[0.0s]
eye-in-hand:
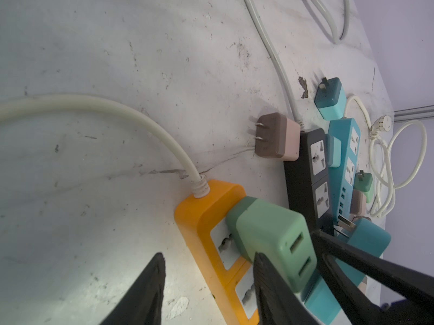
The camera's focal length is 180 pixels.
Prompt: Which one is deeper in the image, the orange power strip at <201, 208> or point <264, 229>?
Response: the orange power strip at <201, 208>

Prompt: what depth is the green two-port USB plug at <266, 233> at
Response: 9.9 centimeters

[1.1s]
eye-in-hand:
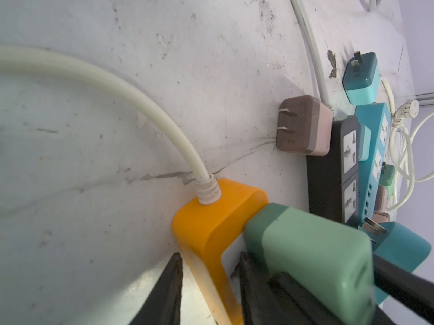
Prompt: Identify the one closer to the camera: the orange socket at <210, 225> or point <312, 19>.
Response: the orange socket at <210, 225>

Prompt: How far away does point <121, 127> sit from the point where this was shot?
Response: 8.4 centimeters

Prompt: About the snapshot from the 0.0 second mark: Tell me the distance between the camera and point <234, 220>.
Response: 12.1 centimeters

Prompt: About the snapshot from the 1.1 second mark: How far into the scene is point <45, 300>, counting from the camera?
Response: 7.2 centimeters

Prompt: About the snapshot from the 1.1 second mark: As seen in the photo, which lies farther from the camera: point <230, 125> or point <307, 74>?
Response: point <307, 74>

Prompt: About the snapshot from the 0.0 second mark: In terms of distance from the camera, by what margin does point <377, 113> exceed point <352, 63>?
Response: 12.9 centimeters

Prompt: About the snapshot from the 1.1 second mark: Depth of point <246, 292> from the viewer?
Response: 8.0 centimeters

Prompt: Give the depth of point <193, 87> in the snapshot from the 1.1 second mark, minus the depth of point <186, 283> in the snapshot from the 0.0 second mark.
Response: -4.0 centimeters

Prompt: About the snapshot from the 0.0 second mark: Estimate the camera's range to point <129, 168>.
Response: 11.9 centimeters

